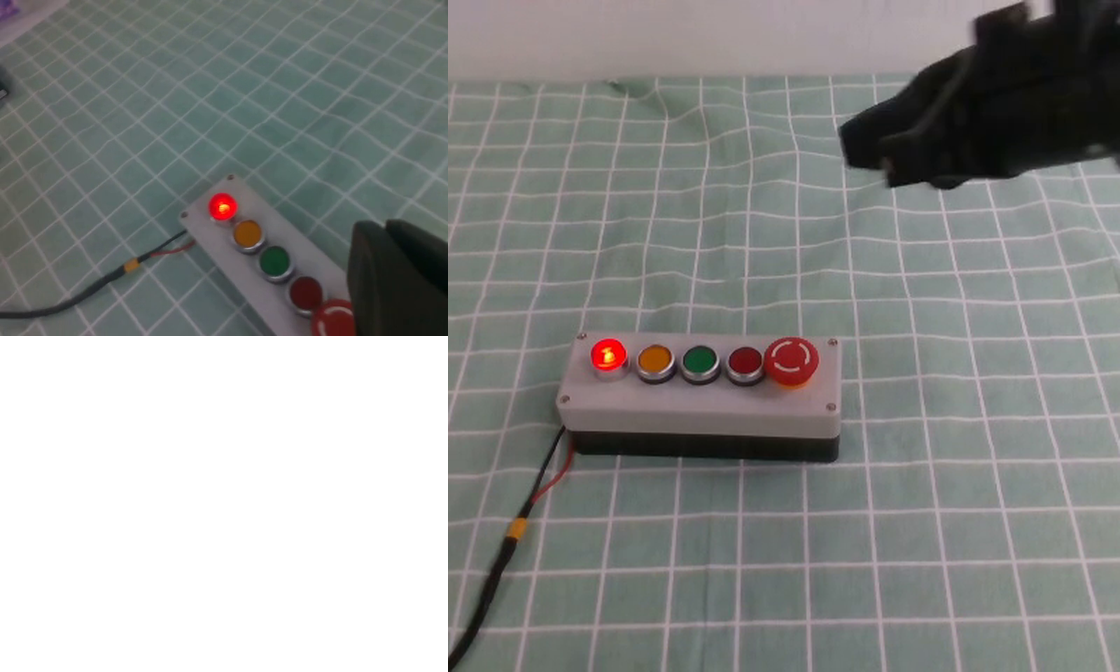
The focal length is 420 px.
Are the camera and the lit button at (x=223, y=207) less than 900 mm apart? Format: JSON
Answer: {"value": true}
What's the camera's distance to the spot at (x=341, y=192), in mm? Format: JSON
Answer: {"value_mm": 449}
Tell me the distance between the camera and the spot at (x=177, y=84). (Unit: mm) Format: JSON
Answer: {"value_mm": 621}
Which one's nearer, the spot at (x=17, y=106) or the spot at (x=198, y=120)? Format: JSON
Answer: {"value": "spot at (x=198, y=120)"}
